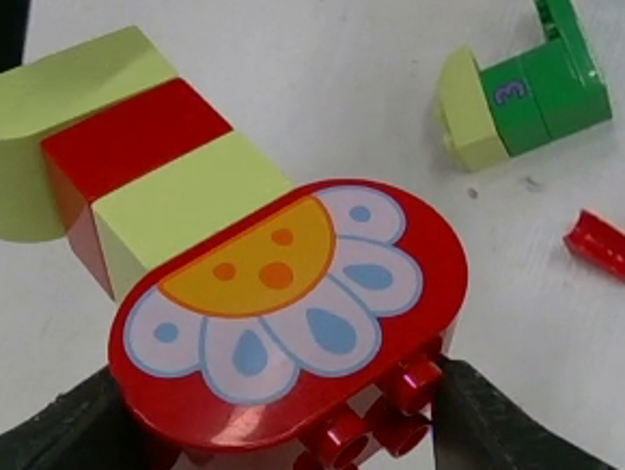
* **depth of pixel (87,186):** 15.2cm.
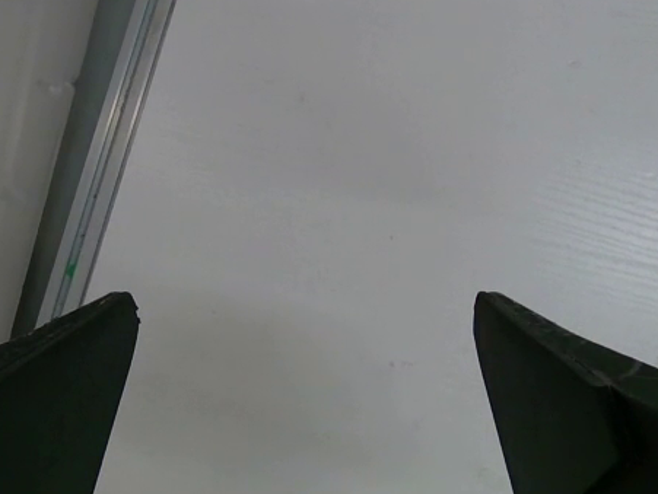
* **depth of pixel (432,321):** 31.8cm.
